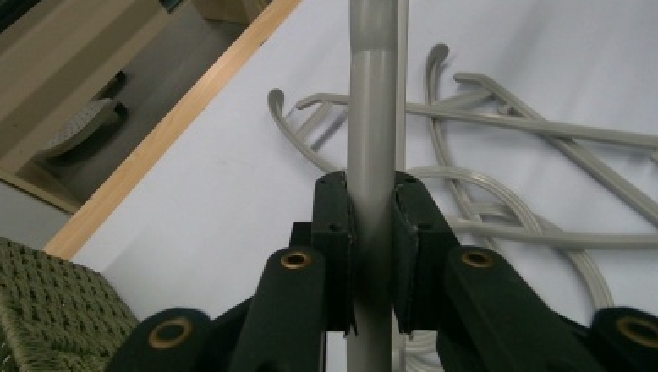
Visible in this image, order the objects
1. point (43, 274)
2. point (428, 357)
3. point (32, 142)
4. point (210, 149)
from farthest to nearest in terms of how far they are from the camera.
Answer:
point (32, 142) > point (210, 149) > point (43, 274) > point (428, 357)

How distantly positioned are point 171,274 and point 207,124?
18.9 centimetres

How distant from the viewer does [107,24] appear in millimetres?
1225

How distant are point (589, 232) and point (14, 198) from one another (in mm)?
1509

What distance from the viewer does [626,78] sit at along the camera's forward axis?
280 mm

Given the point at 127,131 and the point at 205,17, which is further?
the point at 205,17

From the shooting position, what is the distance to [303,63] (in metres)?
0.441

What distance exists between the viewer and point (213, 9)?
1842 mm

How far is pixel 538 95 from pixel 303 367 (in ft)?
1.065

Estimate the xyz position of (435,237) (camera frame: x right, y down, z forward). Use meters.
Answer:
(0.022, 0.011, 0.077)

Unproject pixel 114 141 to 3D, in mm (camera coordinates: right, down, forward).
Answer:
(-972, -203, 1650)

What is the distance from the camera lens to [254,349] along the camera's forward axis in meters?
0.051

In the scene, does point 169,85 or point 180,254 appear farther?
point 169,85

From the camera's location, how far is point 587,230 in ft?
0.778

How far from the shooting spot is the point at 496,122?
0.955 ft

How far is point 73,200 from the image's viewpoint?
142.6cm

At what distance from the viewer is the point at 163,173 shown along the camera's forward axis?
16.81 inches

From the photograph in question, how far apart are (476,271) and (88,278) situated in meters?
0.376

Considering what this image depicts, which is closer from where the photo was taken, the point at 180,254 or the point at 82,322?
the point at 82,322

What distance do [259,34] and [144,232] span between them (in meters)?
0.331

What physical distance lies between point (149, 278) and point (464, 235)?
0.286 m

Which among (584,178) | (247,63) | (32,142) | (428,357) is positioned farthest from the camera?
(32,142)

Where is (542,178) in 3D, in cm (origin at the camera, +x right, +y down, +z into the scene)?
(15.5, -0.6, 26.5)
